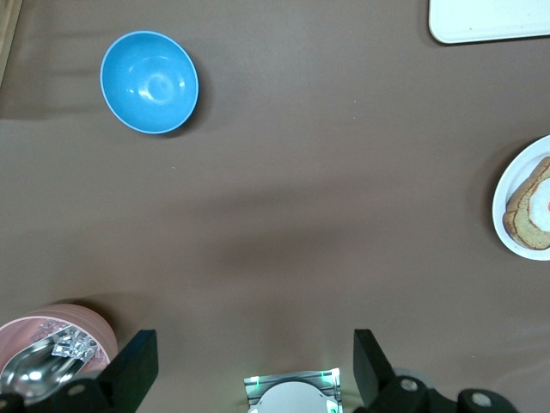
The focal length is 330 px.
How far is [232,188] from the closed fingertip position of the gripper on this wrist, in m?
0.413

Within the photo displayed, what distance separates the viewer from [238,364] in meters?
0.660

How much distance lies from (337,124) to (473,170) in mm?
249

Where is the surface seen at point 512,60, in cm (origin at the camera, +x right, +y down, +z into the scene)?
(36.9, -23.5, 51.8)

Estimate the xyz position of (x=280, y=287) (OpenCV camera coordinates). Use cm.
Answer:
(0.5, 14.3, 61.4)

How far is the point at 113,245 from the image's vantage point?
58.2 cm

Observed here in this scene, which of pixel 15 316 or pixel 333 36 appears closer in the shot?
pixel 333 36

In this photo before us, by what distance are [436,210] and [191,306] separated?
47.8cm

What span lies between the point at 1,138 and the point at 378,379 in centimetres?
65.2

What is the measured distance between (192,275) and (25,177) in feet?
1.044

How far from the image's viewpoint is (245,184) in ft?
1.833

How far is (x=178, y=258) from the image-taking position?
59.2cm

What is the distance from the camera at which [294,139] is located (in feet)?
1.773

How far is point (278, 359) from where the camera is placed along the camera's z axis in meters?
0.659

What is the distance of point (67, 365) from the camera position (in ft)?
1.966

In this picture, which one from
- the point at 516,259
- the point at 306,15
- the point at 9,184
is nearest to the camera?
the point at 306,15

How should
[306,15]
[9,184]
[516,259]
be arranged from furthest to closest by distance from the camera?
[516,259] → [9,184] → [306,15]

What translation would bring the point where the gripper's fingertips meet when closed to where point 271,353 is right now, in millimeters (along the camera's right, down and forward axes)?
(-1, 219, 491)

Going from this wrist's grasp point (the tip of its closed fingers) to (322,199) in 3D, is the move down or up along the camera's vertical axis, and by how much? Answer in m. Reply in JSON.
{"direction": "up", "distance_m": 0.081}

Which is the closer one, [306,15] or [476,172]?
[306,15]

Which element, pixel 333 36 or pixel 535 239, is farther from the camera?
pixel 535 239

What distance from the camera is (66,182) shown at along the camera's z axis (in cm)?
54.8

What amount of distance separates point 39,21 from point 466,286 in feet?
2.729

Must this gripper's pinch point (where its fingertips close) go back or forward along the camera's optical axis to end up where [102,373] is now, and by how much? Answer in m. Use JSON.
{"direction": "back", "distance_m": 0.050}

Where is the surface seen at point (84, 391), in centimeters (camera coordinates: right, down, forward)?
(-6.0, 5.6, 10.2)

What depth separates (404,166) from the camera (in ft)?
1.832

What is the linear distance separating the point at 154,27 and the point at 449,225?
583 millimetres
